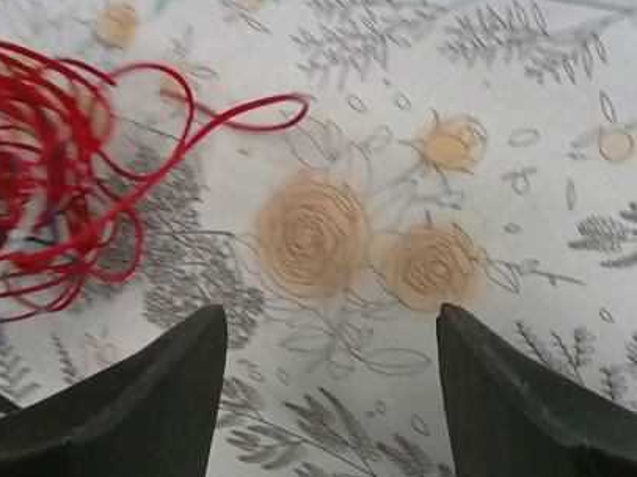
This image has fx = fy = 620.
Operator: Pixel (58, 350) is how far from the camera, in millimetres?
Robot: 242 millimetres
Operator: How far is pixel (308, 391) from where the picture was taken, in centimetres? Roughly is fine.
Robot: 20 centimetres
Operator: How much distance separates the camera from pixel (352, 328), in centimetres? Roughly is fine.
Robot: 20 centimetres
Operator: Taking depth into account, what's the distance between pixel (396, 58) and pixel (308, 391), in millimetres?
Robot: 112 millimetres
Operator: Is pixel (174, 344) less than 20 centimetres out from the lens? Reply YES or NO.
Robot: YES
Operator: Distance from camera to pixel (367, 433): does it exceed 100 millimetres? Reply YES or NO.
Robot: YES
